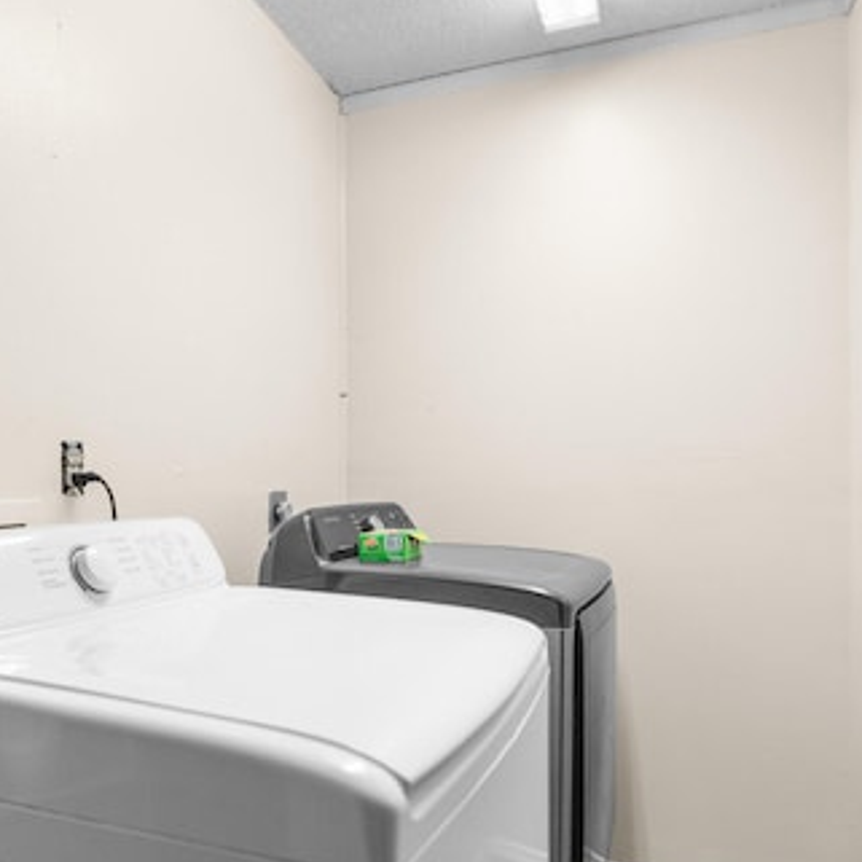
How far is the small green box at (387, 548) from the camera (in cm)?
162.5
